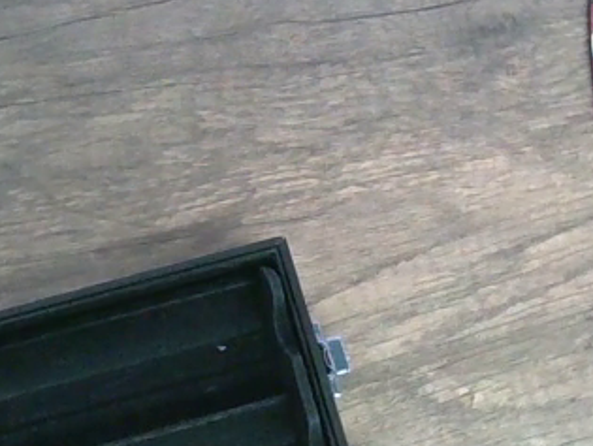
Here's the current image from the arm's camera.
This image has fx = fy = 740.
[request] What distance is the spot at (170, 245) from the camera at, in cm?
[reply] 29.6
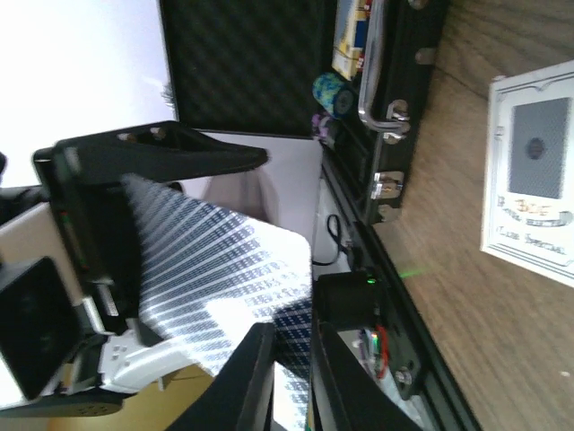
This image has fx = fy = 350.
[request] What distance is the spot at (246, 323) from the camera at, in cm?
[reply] 10.6
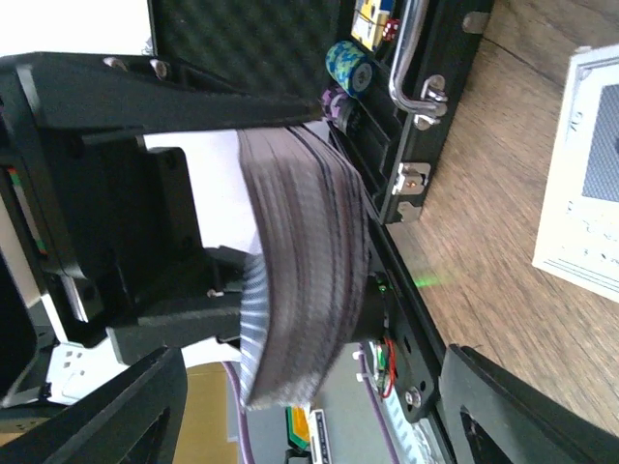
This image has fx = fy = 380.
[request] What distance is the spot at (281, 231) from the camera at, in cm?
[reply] 7.0
